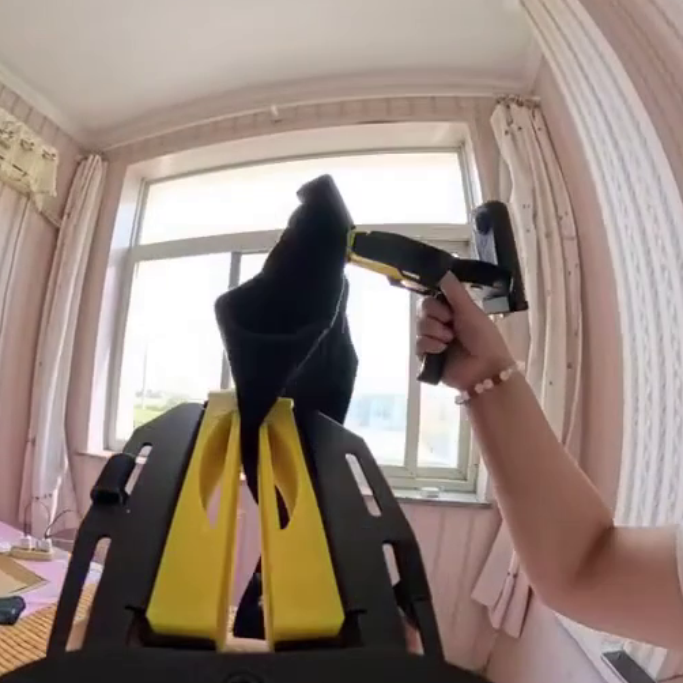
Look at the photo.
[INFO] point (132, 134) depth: 2.52 m.
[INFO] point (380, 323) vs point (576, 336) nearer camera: Point (576, 336).
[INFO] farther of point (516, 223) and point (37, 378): Point (37, 378).
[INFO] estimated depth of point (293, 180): 2.45 m.
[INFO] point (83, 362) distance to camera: 2.27 m.
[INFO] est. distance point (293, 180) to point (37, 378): 2.26 m.
